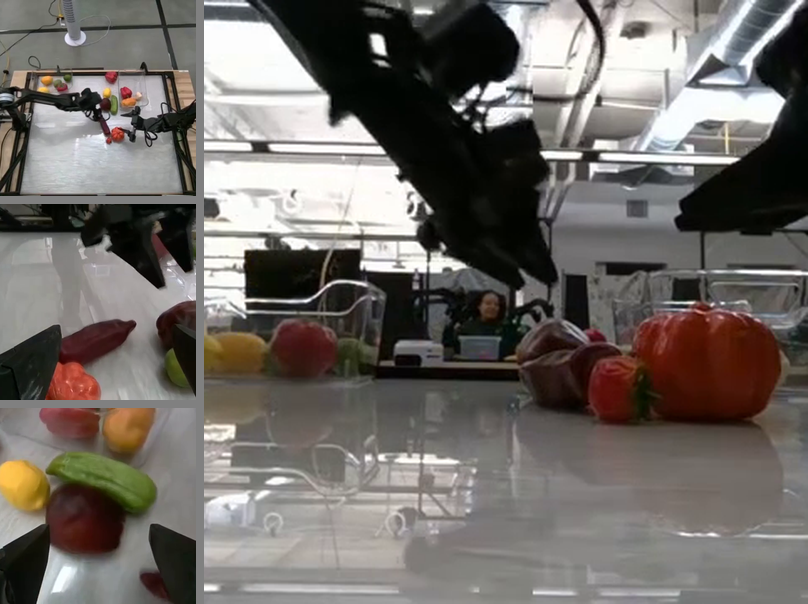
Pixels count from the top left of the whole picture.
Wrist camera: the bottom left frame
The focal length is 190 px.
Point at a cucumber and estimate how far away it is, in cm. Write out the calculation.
Location: (107, 478)
Edges: (58, 455), (154, 500)
Apparent size = √((154 − 58)² + (500 − 455)²) = 106 px
Real size ≈ 11.3 cm
Depth = focal length × real size ÷ apparent size = 190 × 11.3 ÷ 106 = 20.3 cm
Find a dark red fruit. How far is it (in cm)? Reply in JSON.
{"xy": [84, 518], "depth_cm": 15.3}
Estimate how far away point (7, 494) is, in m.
0.198
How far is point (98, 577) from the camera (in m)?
0.191
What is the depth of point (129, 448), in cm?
22.9
